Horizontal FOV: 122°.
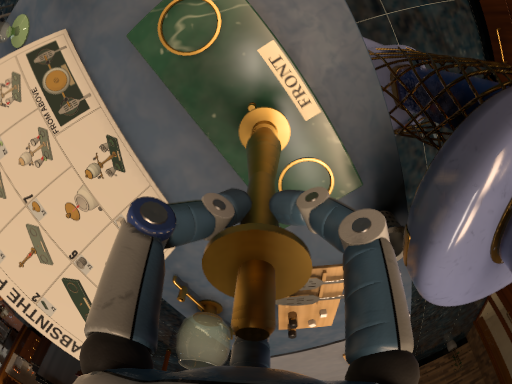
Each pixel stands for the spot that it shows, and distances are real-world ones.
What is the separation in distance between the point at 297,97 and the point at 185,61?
0.490ft

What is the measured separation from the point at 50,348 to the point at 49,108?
4.798m

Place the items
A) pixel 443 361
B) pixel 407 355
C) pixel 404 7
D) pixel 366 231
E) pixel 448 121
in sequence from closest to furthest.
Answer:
pixel 407 355 < pixel 366 231 < pixel 448 121 < pixel 404 7 < pixel 443 361

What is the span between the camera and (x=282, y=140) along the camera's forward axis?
10.93 inches

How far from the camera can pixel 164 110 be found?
314 mm

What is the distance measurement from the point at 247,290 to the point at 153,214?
4.3 centimetres

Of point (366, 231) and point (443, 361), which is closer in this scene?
point (366, 231)

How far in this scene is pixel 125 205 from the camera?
328 mm

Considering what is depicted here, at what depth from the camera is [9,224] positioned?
0.188 m

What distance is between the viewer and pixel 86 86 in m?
0.276

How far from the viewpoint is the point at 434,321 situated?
2168 mm

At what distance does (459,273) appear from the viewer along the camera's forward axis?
7.74 inches

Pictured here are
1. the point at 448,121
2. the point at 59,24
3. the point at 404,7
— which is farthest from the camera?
the point at 404,7

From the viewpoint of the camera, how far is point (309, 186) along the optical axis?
347 mm

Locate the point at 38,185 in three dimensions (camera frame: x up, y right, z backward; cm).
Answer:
(0.9, -28.7, -22.5)

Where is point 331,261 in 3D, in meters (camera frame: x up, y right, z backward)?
(-0.140, 0.152, -0.454)

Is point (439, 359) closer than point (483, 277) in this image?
No

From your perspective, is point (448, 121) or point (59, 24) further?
point (448, 121)

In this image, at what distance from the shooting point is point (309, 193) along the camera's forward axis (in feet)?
0.364

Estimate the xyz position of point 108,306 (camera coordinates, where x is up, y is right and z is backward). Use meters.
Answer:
(-0.028, -0.036, -0.046)

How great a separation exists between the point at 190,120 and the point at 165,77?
73 mm

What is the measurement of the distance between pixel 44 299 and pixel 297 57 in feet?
1.543

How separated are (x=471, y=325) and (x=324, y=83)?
494.4 cm
